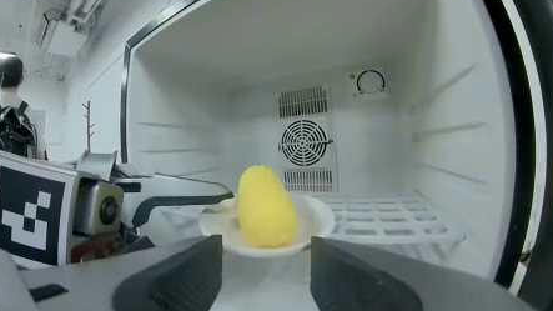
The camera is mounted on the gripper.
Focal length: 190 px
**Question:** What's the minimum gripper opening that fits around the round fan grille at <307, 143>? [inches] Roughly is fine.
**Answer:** Something like 3 inches.

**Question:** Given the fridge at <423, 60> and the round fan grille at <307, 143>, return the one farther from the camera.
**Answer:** My answer is the round fan grille.

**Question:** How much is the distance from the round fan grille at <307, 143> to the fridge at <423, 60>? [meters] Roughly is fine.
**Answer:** My estimate is 0.21 meters.

